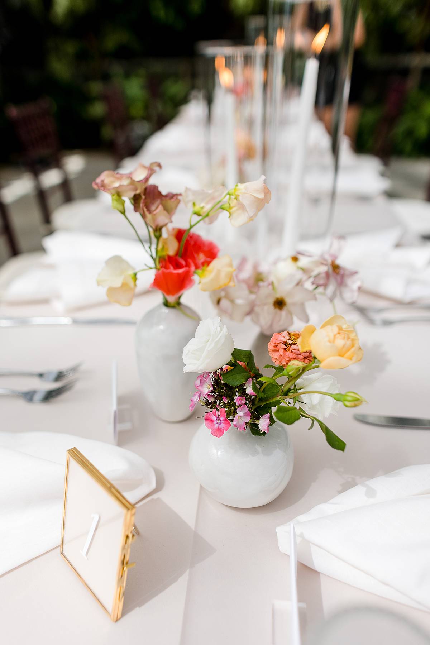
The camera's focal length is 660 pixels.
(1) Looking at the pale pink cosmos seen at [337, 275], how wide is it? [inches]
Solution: 3.2 in
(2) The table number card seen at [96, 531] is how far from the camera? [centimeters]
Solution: 58.2 cm
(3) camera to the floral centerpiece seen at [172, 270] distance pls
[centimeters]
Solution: 69.2 cm
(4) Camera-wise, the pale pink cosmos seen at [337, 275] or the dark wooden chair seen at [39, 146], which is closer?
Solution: the pale pink cosmos
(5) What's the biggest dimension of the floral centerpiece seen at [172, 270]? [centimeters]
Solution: 26.7 cm
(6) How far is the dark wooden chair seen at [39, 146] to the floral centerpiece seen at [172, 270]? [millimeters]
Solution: 1756 mm
